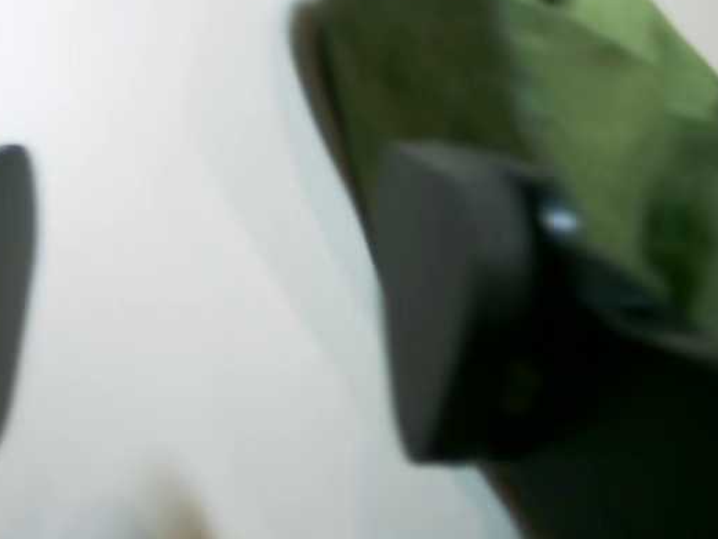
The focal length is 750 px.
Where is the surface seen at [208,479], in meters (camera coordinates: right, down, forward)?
(-0.034, 0.048, 0.169)

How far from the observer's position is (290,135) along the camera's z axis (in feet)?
0.673

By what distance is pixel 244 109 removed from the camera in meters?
0.197

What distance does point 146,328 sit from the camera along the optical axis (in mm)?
168

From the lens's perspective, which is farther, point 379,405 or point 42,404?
point 379,405

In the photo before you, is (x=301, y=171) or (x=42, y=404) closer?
(x=42, y=404)

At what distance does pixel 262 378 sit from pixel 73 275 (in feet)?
0.173

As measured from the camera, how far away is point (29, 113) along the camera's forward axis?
0.160 metres

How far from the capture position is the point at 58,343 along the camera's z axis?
15.4cm

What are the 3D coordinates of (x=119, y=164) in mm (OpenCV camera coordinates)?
(-57, -25, 171)

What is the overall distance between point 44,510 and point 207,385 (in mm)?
46

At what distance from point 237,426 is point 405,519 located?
0.173 ft

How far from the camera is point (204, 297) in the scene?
17.9 centimetres

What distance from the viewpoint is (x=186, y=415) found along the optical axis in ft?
0.555

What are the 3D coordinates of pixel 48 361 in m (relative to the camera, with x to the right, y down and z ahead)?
(-0.066, 0.020, 0.152)

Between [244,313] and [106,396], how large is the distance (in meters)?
0.041

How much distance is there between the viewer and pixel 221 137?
19.1 centimetres

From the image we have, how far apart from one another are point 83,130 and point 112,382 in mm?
59

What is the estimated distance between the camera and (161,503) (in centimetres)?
16.1

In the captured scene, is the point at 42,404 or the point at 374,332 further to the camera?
the point at 374,332
